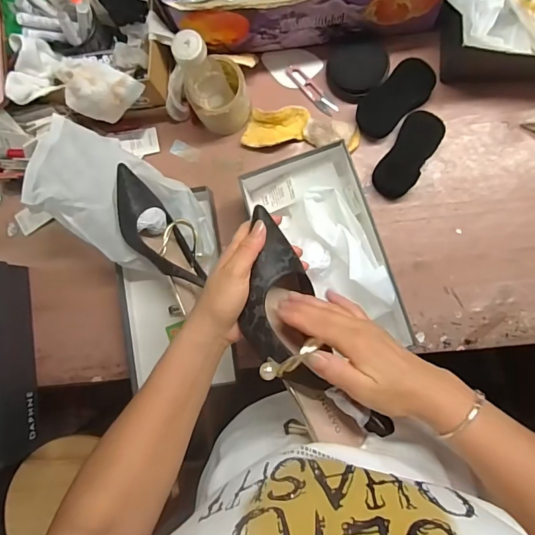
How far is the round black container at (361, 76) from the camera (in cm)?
64.2
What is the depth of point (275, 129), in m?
0.657
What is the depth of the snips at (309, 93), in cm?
68.0
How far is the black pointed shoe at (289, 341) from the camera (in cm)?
40.5
